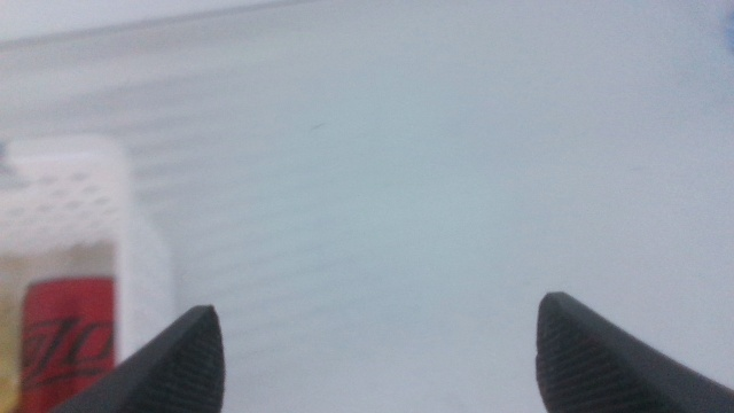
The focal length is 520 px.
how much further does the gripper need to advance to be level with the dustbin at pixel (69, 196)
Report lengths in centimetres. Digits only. 16.8
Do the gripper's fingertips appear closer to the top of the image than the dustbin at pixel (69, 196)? no
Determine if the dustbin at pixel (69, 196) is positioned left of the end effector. yes
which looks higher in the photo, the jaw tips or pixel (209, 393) the jaw tips
